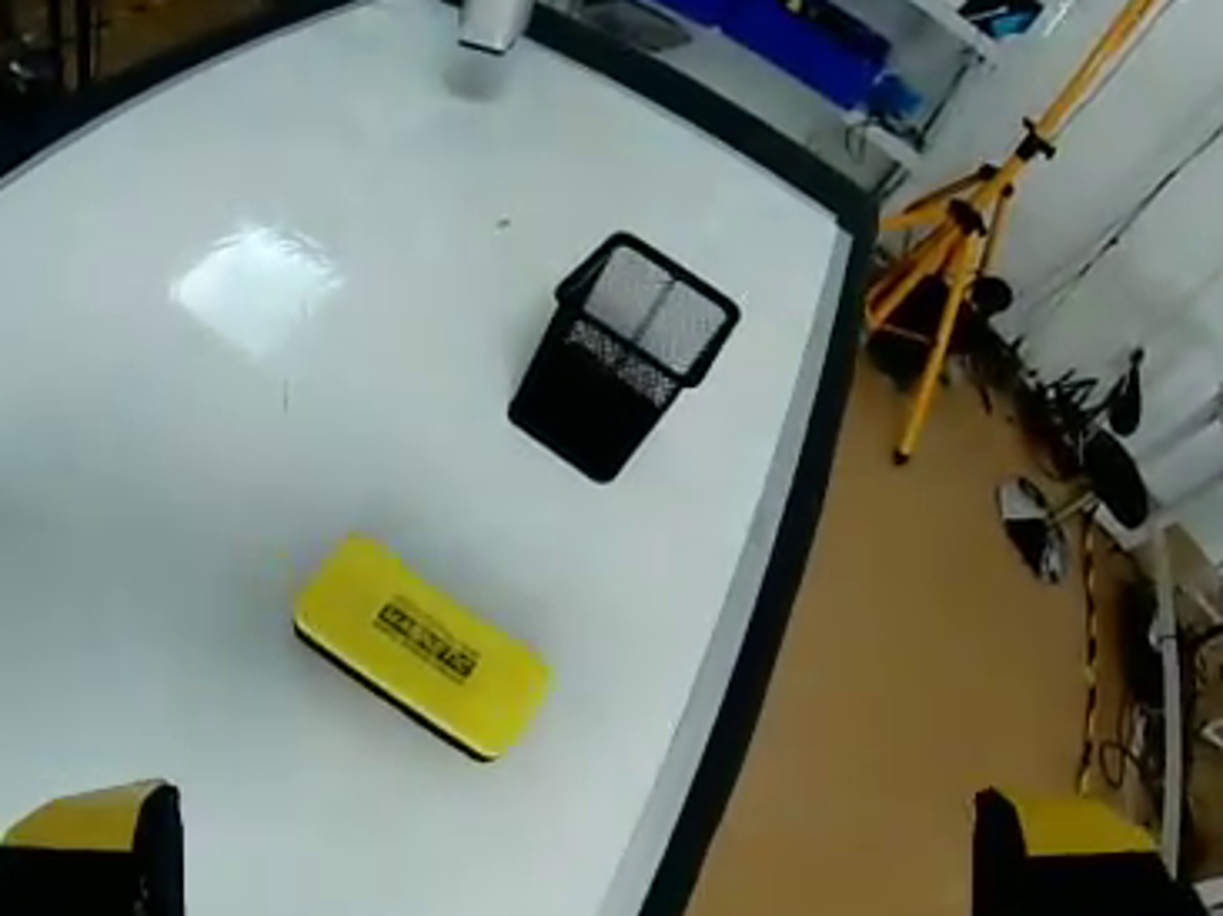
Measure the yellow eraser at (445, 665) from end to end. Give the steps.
True size ≈ 10.8 cm
Opposite edges: (318, 576), (529, 724)
Size in pixels = sqrt((529 - 318)^2 + (724 - 576)^2) = 258 px
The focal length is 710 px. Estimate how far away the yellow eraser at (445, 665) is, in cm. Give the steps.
Distance = focal length * true size / size in pixels = 710 * 10.8 / 258 = 29.7 cm
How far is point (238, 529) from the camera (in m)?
0.30
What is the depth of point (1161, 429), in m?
2.19
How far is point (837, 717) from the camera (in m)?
1.31
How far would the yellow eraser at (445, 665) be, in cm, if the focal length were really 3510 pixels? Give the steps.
Distance = focal length * true size / size in pixels = 3510 * 10.8 / 258 = 146.9 cm
